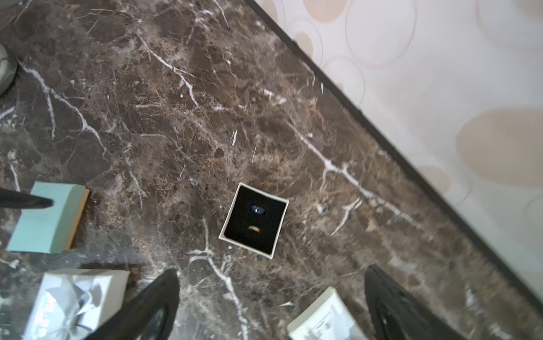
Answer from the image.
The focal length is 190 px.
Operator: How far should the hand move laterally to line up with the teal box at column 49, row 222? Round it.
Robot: 0.27 meters left.
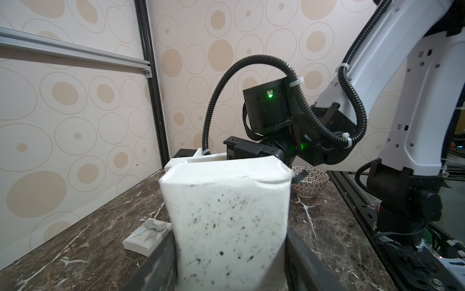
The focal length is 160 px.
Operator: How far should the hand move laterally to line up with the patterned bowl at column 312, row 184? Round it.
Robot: 0.22 meters right.
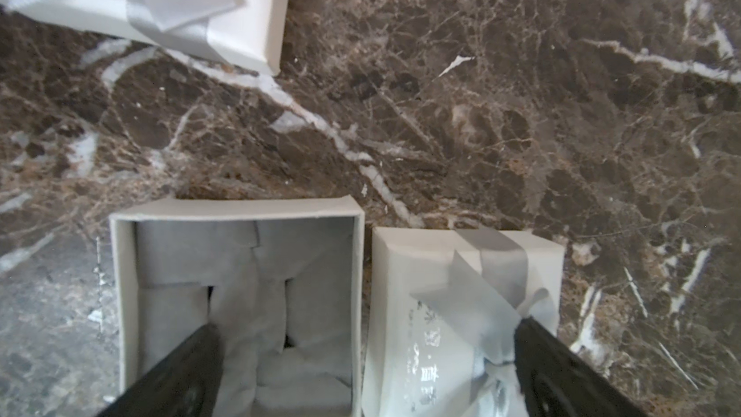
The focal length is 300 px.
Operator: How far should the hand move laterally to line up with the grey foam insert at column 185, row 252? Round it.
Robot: 0.06 meters left.
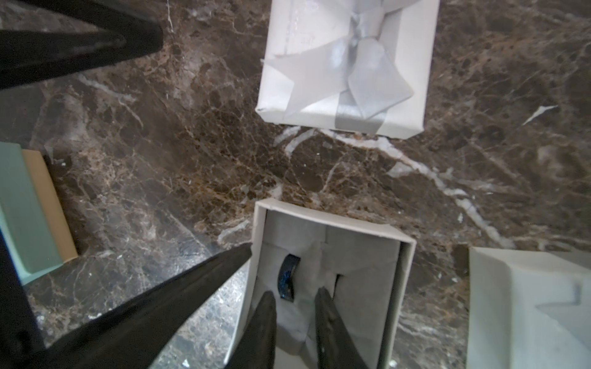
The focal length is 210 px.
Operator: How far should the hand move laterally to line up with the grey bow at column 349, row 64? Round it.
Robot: 0.02 meters right.
